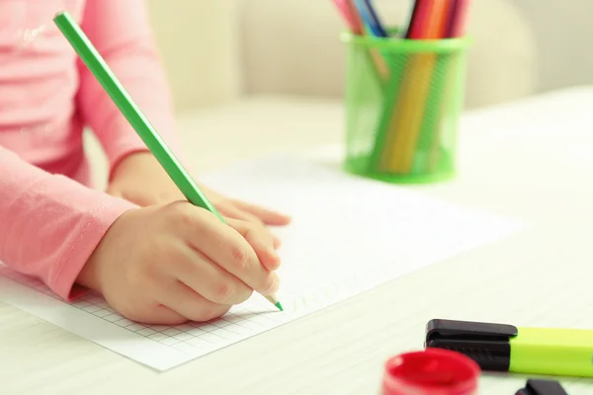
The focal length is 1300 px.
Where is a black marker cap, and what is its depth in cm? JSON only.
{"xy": [473, 341], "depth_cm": 63.1}
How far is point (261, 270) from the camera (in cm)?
68.7
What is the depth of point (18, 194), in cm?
76.5
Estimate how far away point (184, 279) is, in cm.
68.3
